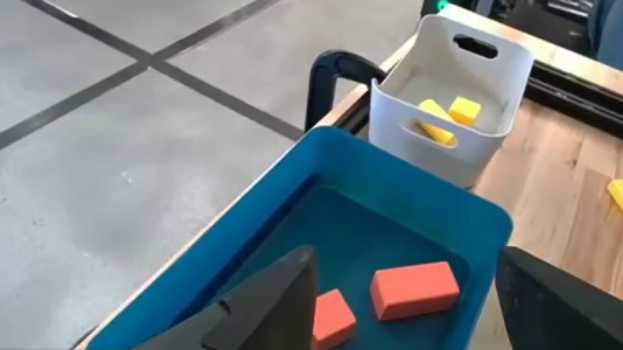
Question: Which side of the frame, left or right, holds the red block near x=416, y=290?
Answer: Right

Question: Which way should the gripper drift, right or left, to steer clear of the red block near x=416, y=290?
Answer: Left

